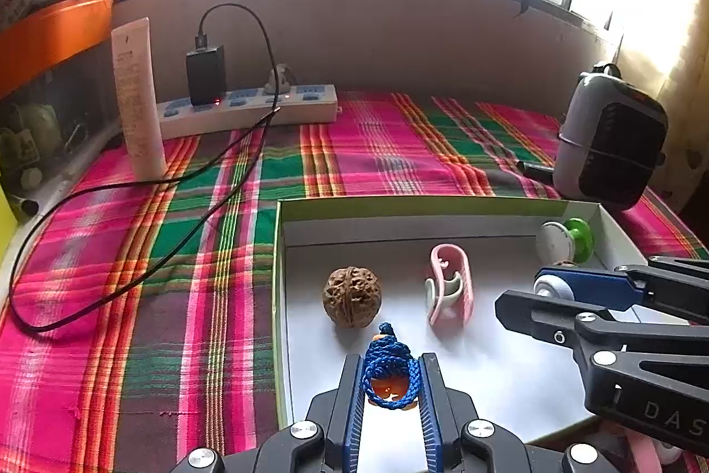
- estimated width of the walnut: 0.028 m
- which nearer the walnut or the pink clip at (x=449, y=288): the walnut
